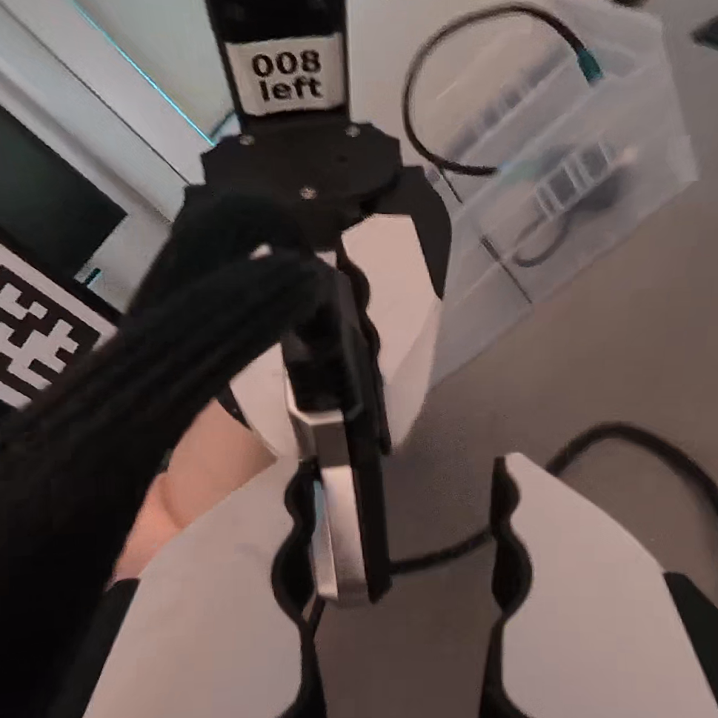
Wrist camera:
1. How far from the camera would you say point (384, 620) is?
35.3 cm
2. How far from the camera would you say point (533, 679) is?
6.6 cm
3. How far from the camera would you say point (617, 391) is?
34.5 cm
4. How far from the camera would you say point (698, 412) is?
29.5 cm
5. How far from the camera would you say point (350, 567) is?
15.1 cm
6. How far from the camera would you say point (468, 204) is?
40.4 cm
